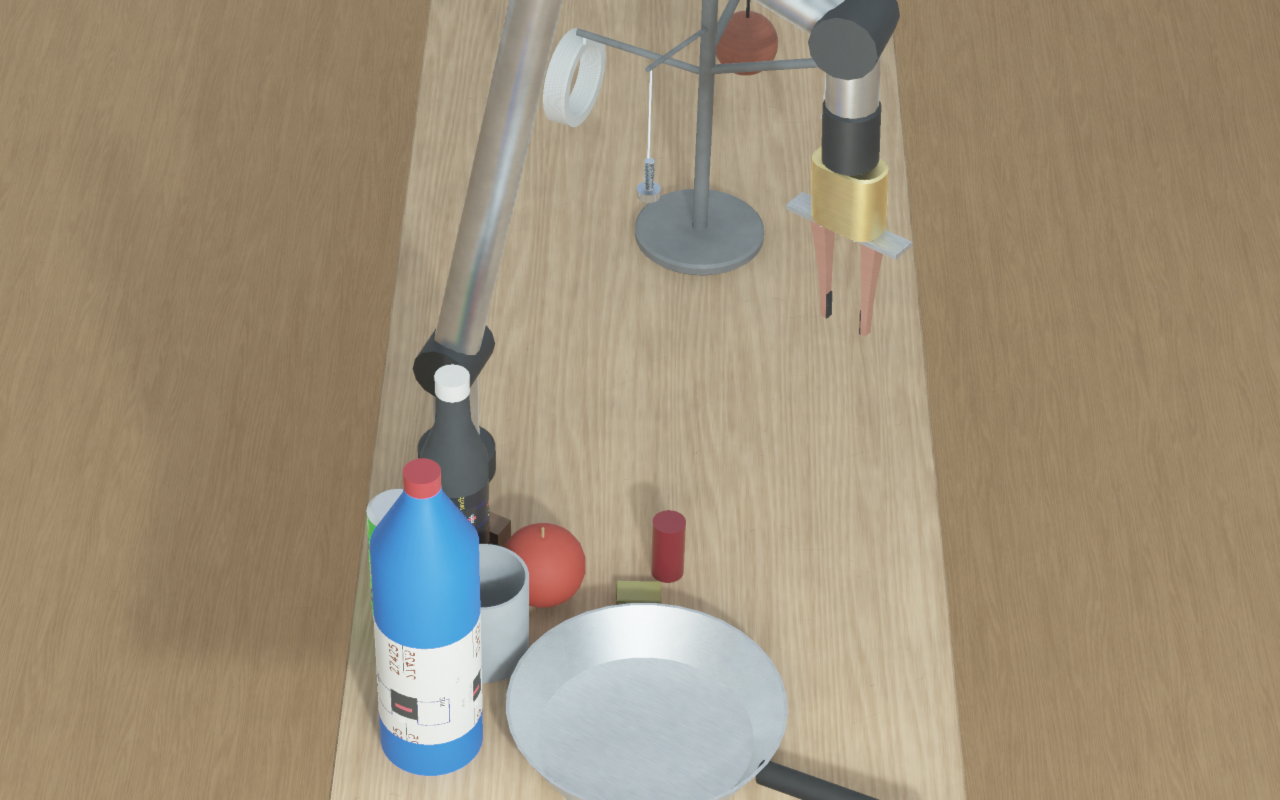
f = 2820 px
**camera to the bottle @ (427, 628) distance pls
Options: 7.5 ft | 13.9 ft**
7.5 ft

**depth of the bolt @ (648, 187)
Options: 9.0 ft | 32.6 ft | 17.2 ft | 61.9 ft**
9.0 ft

**How far is the block @ (638, 592) from where the picture was taken?
Options: 16.4 ft | 8.3 ft**
8.3 ft

**Report the depth value at the spot at pixel (1213, 191).
Options: 13.4 ft | 7.4 ft**
13.4 ft

**Is the spot at pixel (934, 633) farther from the camera than the spot at pixel (472, 134)?
Options: No | Yes**
No

**Checking: how far is the pan @ (654, 709) from my camera right now?
Options: 8.0 ft | 4.0 ft | 16.2 ft**
8.0 ft

**please estimate depth for the spot at pixel (775, 694)
Options: 7.9 ft | 4.1 ft**
7.9 ft

